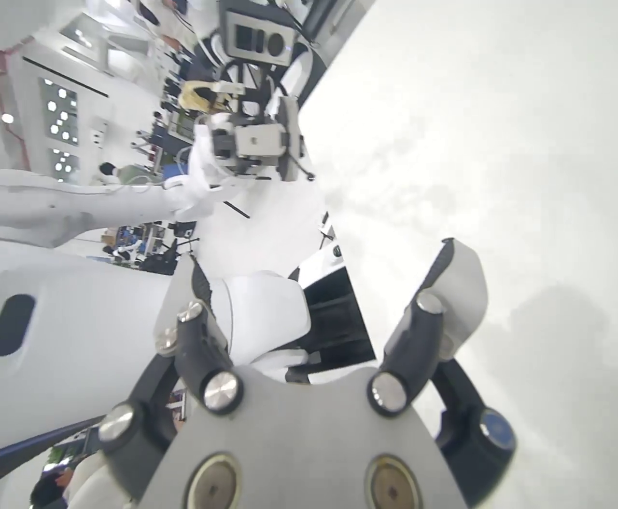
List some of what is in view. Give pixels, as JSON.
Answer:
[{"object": "held zip tie", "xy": [302, 166]}]

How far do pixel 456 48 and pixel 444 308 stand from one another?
1.195 ft

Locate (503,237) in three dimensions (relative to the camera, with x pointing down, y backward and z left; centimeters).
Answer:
(-0.2, -21.3, -17.9)

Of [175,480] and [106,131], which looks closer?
[175,480]

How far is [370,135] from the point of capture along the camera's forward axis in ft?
1.229

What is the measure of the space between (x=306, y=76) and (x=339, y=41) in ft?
2.129

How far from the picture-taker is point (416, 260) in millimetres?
277

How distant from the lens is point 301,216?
1.708 meters

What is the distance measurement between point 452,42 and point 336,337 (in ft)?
2.551

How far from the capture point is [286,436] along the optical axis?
5.6cm

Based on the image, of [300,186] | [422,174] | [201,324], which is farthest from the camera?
[300,186]

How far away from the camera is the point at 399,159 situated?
321 mm

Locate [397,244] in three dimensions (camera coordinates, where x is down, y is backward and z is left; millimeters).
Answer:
(7, -304, -104)

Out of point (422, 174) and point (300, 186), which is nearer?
point (422, 174)

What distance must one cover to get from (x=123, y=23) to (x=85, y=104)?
138.3 centimetres

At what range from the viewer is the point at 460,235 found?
24.2 centimetres

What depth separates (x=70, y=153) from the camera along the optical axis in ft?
11.492

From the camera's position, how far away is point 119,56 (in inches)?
135.97
